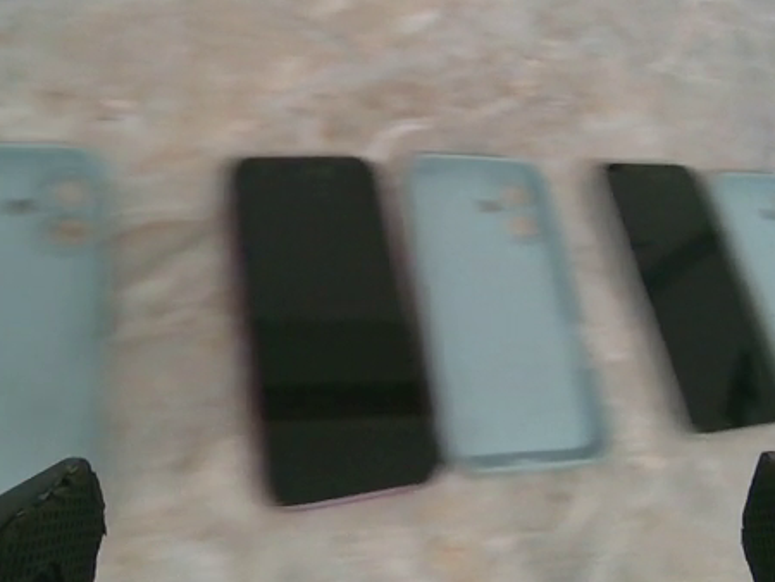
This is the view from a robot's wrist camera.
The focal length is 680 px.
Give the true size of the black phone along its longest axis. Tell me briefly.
14.3 cm.
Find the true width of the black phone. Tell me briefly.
Looks like 6.7 cm.
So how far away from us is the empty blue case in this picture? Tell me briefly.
Maybe 30.4 cm.
